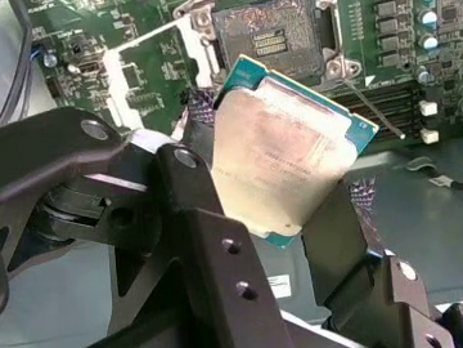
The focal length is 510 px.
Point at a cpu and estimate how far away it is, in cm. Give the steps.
Location: (274, 152)
Opposite edges: (213, 124), (330, 187)
Apparent span = √((330 - 213)² + (187 - 124)²) = 133 px
Actual span ≈ 3.8 cm
Depth = focal length · actual span / apparent span = 510 · 3.8 / 133 = 14.6 cm
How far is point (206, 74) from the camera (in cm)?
30.8
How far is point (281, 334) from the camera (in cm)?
7.6
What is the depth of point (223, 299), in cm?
7.6
